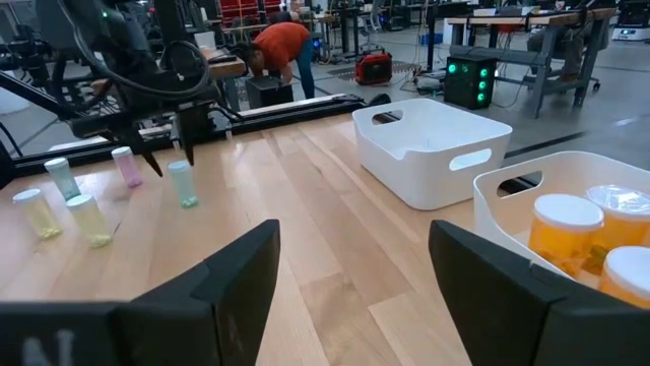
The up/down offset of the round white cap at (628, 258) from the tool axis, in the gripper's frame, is 6.6 cm down.
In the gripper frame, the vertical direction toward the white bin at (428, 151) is down.
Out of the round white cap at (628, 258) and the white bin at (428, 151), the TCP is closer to the round white cap.
